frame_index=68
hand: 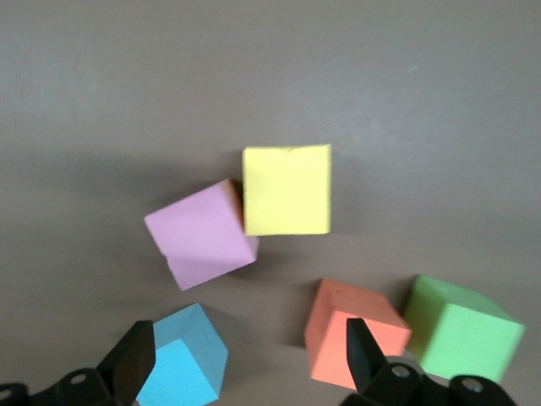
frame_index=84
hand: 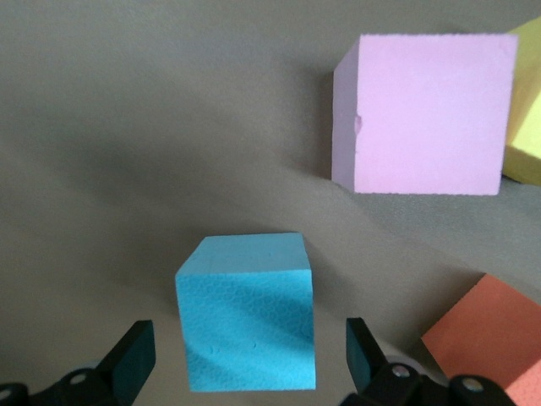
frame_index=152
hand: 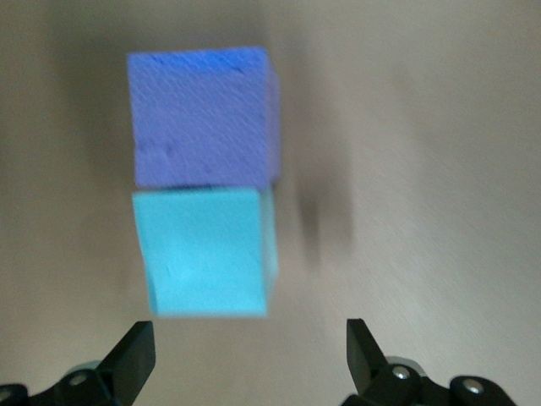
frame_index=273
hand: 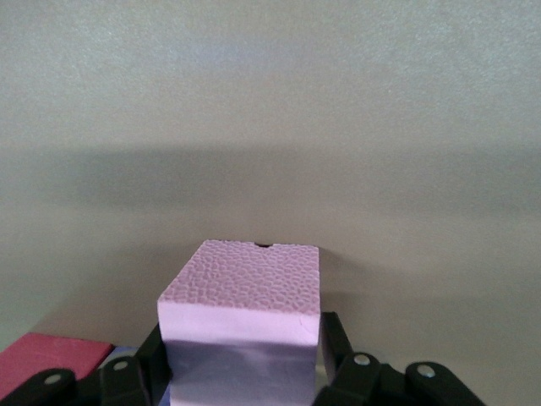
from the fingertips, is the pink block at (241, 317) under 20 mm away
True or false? False.
